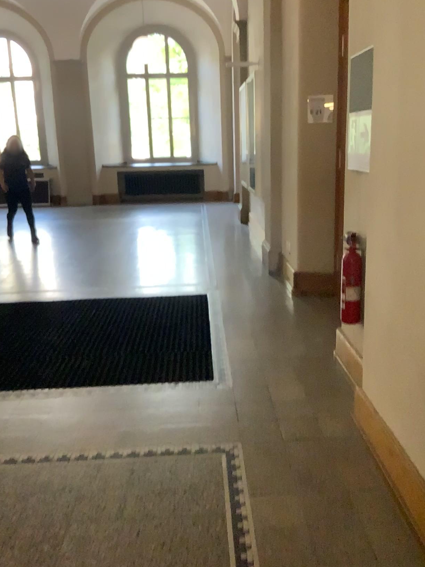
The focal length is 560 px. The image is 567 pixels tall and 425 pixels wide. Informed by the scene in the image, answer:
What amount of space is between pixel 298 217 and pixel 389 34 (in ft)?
8.77

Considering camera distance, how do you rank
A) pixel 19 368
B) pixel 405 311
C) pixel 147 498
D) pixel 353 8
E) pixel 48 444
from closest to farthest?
pixel 405 311
pixel 147 498
pixel 48 444
pixel 353 8
pixel 19 368

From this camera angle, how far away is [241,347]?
379 cm

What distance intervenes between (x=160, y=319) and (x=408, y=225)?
2674 mm

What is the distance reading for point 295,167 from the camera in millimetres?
4740

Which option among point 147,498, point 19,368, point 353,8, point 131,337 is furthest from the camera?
point 131,337

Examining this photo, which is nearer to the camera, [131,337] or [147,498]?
[147,498]

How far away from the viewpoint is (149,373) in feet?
11.3

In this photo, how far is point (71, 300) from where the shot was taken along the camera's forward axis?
193 inches

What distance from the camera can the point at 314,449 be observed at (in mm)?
2573

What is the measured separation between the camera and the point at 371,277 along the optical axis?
2626 millimetres

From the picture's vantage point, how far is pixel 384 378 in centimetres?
239

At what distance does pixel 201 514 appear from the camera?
2167 mm

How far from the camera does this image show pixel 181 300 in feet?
15.8

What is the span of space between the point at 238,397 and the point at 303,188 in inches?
91.8

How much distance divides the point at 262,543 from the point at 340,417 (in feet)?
3.29

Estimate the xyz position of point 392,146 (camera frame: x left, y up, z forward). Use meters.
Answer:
(-0.71, 0.54, 2.18)

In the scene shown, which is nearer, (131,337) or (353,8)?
(353,8)

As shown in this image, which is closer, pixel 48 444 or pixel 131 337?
pixel 48 444

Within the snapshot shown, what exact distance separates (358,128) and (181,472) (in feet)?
6.34

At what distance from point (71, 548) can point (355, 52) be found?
2.68 meters

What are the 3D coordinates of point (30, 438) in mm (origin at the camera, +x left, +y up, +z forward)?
(882, -751, 2742)

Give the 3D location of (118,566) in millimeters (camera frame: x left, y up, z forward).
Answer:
(313, -946, 1902)
